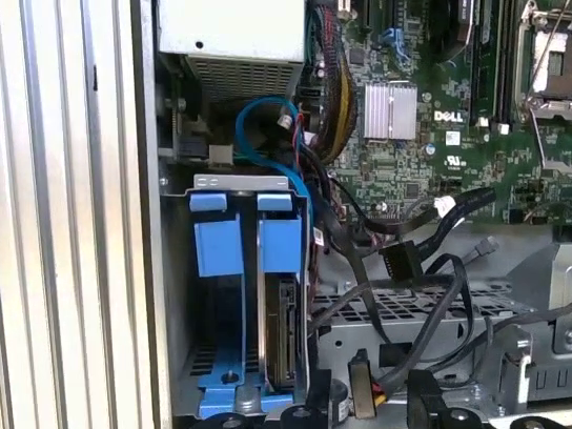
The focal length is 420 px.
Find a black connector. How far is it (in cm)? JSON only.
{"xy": [401, 257], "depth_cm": 15.6}
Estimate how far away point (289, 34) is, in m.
0.183
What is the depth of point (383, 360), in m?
0.287
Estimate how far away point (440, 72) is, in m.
0.344
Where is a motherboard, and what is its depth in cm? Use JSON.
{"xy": [452, 120], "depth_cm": 35.3}
